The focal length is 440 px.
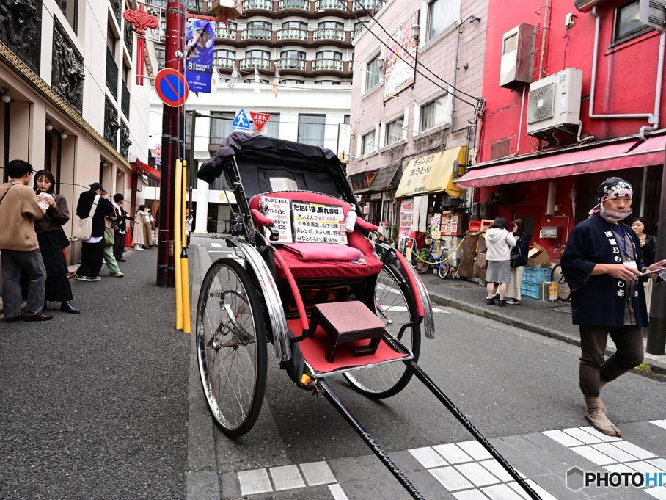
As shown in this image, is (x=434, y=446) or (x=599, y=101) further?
(x=599, y=101)

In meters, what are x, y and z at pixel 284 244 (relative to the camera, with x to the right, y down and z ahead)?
(-0.35, -0.04, 3.12)

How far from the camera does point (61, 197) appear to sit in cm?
571

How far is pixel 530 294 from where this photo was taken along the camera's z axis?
9.76m

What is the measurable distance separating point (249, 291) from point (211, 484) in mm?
1054

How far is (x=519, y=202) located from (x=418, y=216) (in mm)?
4829

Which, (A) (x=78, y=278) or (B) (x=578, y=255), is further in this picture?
(A) (x=78, y=278)

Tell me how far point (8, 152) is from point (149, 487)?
7223 millimetres

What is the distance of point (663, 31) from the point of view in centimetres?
720

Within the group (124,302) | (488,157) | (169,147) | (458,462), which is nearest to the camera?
(458,462)

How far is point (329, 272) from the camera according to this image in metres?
2.88

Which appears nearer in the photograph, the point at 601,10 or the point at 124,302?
the point at 124,302

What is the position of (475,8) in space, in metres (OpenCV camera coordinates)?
(4.30, -7.30, 13.30)

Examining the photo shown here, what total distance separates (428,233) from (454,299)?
5.72 metres

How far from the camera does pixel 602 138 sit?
8.90 m

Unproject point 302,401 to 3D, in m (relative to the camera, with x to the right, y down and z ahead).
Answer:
(-0.24, 1.21, 3.45)

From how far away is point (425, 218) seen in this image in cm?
1528

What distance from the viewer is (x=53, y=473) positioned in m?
2.21

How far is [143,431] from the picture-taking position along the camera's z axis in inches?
107

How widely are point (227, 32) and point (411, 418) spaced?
44143 millimetres

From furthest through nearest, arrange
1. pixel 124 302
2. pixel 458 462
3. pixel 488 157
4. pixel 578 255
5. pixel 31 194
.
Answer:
1. pixel 488 157
2. pixel 124 302
3. pixel 31 194
4. pixel 578 255
5. pixel 458 462

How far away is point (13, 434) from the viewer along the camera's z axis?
2535 millimetres

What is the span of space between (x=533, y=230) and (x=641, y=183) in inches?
112
